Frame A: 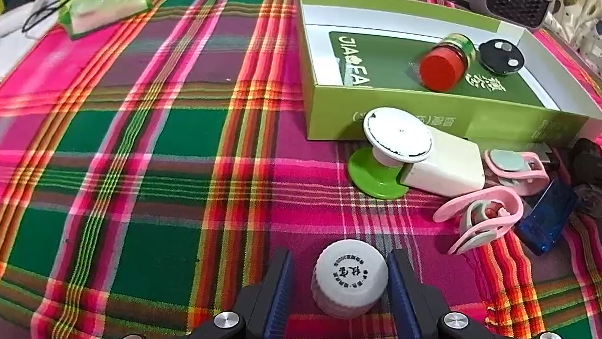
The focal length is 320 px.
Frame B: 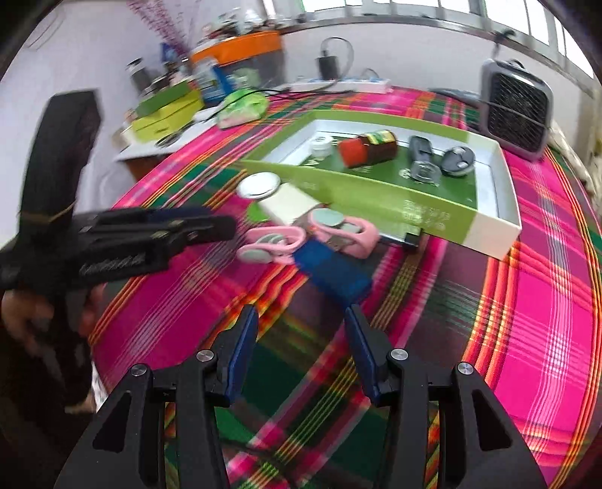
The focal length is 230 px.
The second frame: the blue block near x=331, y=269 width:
26 mm
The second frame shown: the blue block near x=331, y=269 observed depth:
138 mm
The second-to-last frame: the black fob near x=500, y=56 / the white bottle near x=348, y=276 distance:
250 mm
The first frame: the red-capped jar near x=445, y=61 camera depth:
198 mm
